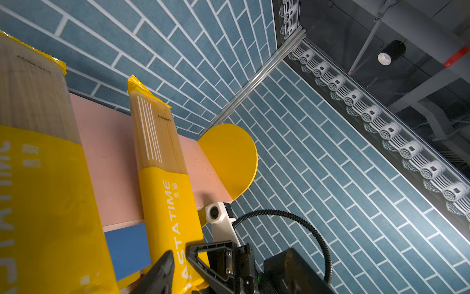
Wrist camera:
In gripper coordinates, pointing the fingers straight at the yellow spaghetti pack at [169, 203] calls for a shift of 7.3cm to the left and 5.1cm down.
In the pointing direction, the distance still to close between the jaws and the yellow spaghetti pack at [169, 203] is 10.3cm.
